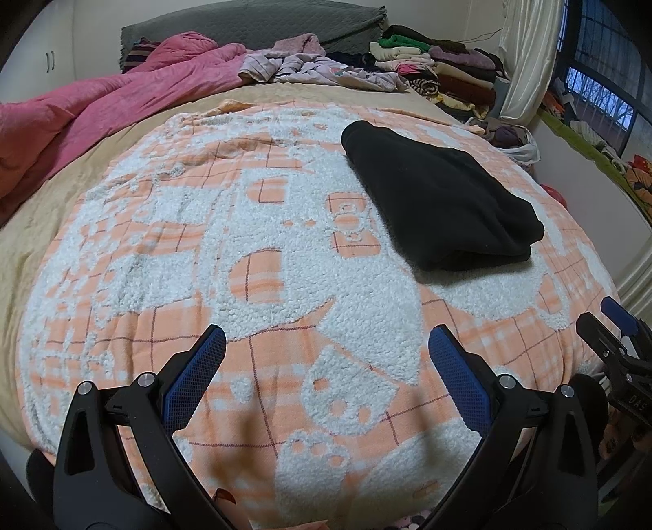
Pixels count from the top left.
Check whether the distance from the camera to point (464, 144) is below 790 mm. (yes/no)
yes
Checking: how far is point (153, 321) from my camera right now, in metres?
~0.156 m
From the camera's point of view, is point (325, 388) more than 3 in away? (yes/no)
yes
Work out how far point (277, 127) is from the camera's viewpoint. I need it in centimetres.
~41.9 cm
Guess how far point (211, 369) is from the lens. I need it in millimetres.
~93 mm
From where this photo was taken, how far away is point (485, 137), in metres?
~1.204 m
